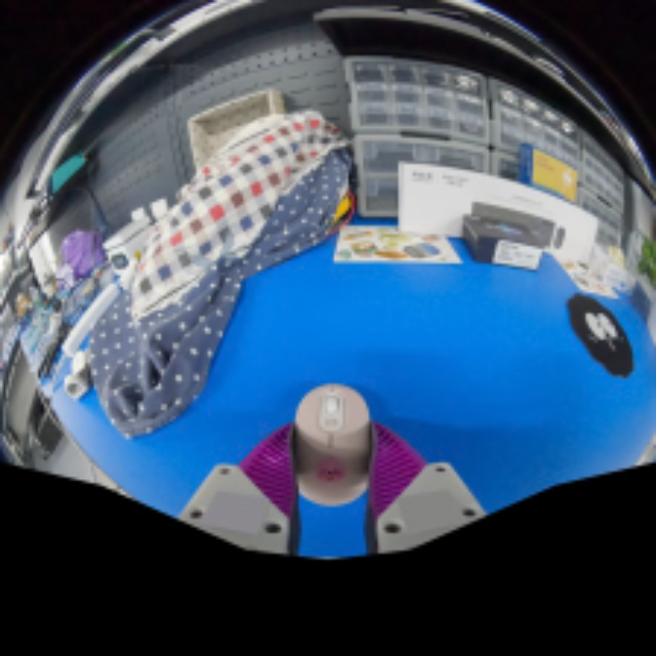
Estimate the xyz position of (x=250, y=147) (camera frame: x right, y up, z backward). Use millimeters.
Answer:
(-132, 303, -339)

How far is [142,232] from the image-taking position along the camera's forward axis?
0.527 m

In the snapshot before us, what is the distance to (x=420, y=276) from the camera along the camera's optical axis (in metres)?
0.353

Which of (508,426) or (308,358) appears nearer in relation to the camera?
(508,426)

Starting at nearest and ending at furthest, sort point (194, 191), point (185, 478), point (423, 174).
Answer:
1. point (185, 478)
2. point (194, 191)
3. point (423, 174)

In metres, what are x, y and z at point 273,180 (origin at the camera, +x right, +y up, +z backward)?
(-0.087, 0.235, -0.354)

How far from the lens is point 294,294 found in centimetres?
35.2

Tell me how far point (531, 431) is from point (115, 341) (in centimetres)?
53.8

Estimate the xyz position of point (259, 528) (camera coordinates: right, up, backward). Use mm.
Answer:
(-23, -65, -61)

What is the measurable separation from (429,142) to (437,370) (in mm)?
436

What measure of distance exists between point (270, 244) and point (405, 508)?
1.298 ft

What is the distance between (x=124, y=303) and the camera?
317mm

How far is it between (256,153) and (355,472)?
43.5cm

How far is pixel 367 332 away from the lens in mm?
285

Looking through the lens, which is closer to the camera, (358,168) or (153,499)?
(153,499)

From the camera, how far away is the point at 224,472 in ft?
0.304

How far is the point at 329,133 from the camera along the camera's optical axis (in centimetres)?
43.6

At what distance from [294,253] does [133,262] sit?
1.385 ft

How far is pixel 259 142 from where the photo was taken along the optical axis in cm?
34.0

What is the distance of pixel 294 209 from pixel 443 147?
1.068 feet

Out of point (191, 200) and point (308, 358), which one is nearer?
point (308, 358)

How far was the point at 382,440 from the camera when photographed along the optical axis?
12.6 cm

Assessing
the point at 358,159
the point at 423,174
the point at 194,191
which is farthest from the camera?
the point at 358,159
